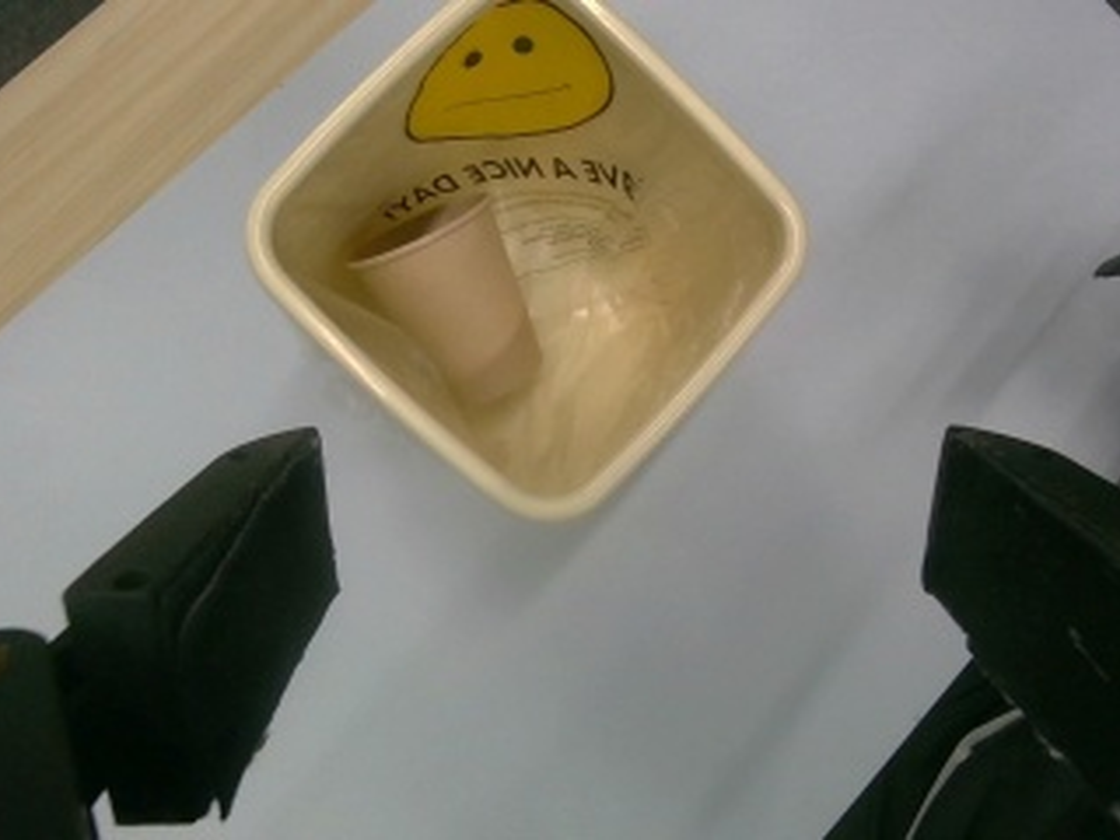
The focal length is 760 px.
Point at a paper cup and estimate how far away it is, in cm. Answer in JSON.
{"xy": [453, 299], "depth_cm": 32.5}
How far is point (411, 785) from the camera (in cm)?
39.0
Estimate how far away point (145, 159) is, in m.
0.41
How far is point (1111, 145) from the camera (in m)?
0.46
